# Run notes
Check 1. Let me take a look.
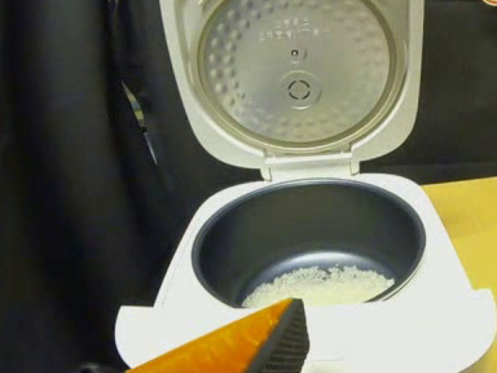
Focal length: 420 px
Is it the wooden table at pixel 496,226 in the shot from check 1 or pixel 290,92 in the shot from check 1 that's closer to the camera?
I'd say pixel 290,92 in the shot from check 1.

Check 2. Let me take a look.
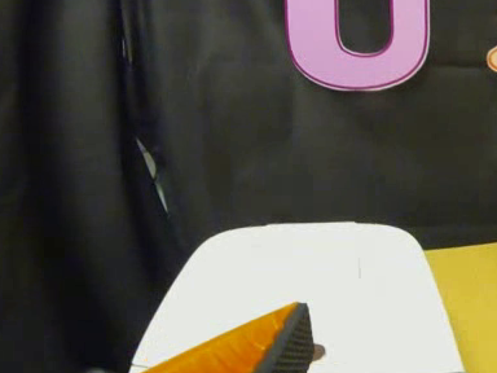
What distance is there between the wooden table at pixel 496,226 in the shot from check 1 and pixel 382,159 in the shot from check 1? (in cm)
I get 29.3 centimeters.

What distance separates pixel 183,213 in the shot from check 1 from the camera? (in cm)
I'd say 83.3 centimeters.

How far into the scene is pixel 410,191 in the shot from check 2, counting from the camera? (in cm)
Depth: 71.8 centimeters.

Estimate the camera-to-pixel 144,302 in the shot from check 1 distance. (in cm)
Depth: 79.4 centimeters.

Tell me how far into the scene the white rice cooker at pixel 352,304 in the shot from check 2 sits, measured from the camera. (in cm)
Its depth is about 29.0 centimeters.

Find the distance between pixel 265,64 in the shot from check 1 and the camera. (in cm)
Roughly 34.7 centimeters.

